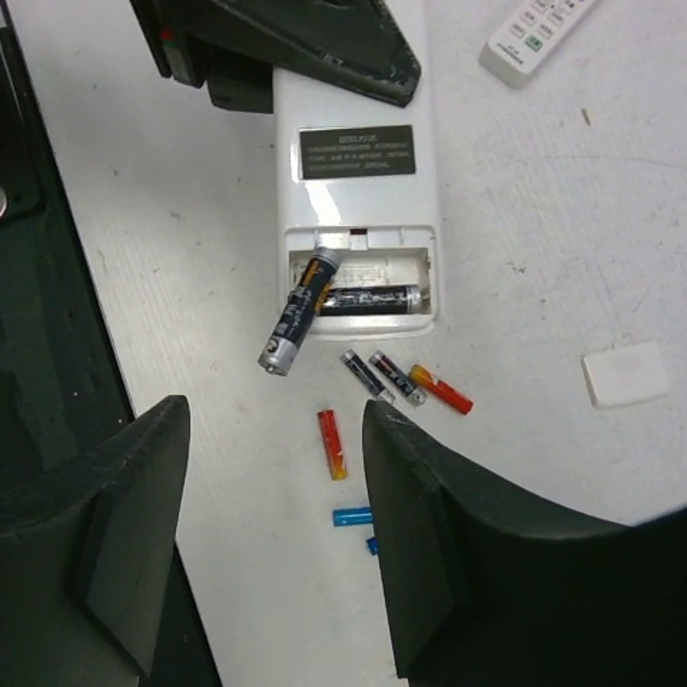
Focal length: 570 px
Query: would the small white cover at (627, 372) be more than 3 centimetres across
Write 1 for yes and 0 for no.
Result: 1
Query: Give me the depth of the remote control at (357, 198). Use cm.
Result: Approx. 18.0 centimetres
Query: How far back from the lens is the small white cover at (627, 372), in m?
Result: Approx. 0.350 metres
